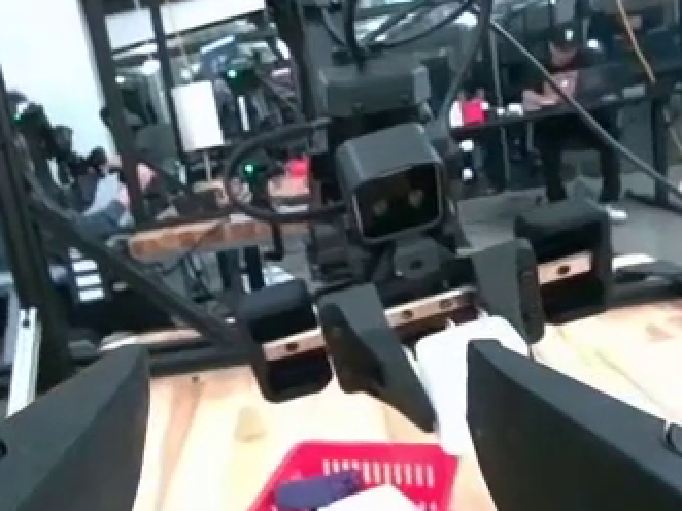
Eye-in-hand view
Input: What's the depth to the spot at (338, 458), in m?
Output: Somewhere near 0.449 metres.
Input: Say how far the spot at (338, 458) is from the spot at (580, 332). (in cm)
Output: 37.2 centimetres or so.
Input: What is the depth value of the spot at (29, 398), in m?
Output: 0.692 metres, roughly.
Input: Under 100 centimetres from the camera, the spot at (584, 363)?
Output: yes
